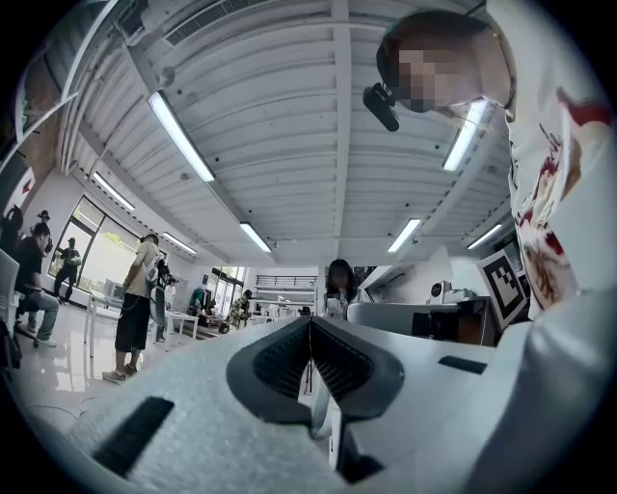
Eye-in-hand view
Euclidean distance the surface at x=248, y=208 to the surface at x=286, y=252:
203 cm.
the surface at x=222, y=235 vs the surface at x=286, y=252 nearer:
The surface at x=222, y=235.
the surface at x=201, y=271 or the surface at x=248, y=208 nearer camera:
The surface at x=248, y=208.
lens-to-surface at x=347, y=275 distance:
132 cm.
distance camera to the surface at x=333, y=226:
313 cm.
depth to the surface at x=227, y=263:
493 cm.
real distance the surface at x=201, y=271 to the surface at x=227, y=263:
150 cm.
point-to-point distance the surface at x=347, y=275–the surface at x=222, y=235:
358 cm.
